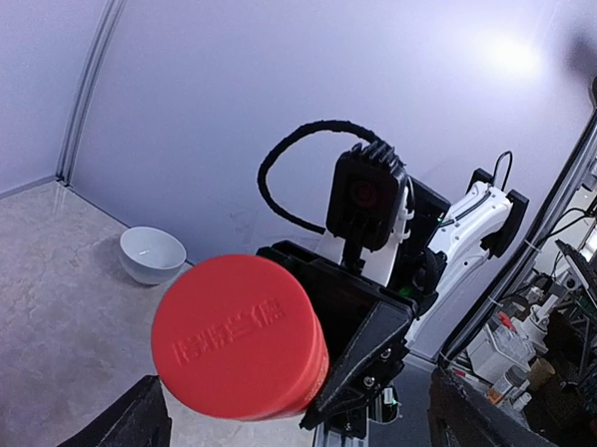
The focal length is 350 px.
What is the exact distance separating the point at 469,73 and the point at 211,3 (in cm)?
51.3

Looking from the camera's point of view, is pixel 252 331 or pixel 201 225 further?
pixel 201 225

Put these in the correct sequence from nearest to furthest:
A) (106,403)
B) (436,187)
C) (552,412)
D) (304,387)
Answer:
(304,387) < (106,403) < (436,187) < (552,412)

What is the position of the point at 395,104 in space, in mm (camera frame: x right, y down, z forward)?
(178, -217, 603)

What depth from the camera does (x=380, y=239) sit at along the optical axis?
0.590ft

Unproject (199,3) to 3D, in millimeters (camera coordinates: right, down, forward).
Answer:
(-196, -437, 588)

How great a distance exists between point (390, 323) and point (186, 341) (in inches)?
4.45

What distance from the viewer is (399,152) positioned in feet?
2.07

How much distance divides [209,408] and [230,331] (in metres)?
0.02

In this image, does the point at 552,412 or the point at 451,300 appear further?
the point at 552,412

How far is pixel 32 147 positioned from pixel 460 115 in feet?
2.86

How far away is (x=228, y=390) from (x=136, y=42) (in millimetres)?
770

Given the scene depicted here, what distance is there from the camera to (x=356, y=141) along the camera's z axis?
25.03 inches

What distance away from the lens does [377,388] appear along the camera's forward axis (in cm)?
18.4

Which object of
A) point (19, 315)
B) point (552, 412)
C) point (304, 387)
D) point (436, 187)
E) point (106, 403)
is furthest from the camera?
point (552, 412)

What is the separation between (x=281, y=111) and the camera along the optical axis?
0.64 m

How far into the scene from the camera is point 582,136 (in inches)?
21.68

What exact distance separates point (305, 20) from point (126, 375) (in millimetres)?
646

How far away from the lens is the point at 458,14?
0.53m

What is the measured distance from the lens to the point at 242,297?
0.302 ft

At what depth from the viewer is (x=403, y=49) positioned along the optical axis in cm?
56.7

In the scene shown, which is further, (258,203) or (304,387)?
(258,203)

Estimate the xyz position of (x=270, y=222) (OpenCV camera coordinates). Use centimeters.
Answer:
(-5.8, -0.3, 71.7)
